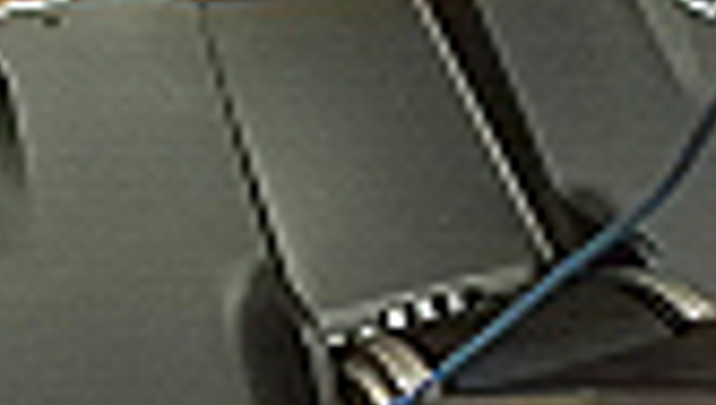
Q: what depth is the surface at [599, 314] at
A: ~401 millimeters
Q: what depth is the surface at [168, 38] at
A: ~462 millimeters
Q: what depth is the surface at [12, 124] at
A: ~417 millimeters
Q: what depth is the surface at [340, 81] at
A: ~534 millimeters
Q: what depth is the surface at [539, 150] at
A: ~536 millimeters
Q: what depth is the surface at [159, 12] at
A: ~465 millimeters
